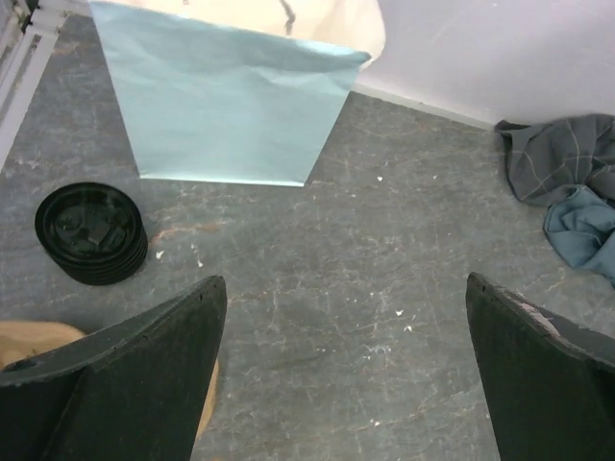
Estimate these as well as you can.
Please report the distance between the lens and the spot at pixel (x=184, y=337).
Its depth is about 113 mm.
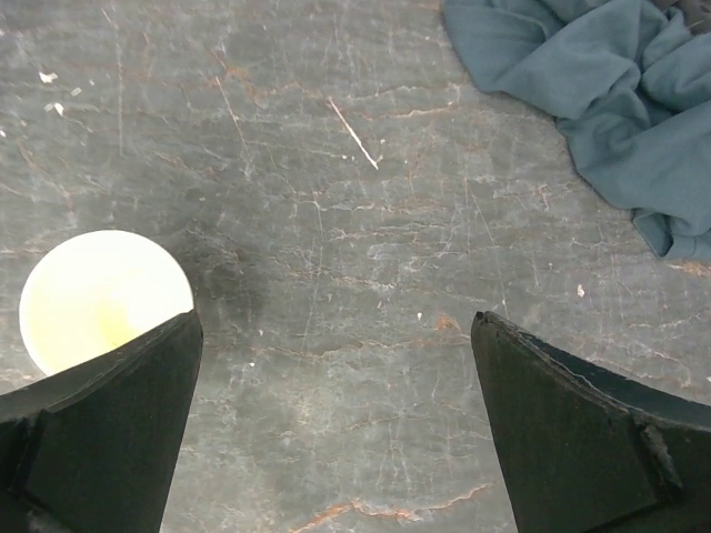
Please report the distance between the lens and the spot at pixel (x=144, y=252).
Its depth is about 261 mm.
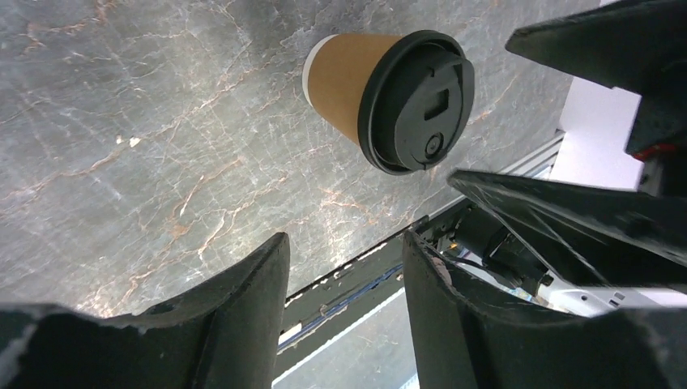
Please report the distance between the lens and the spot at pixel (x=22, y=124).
Its depth is about 173 mm.
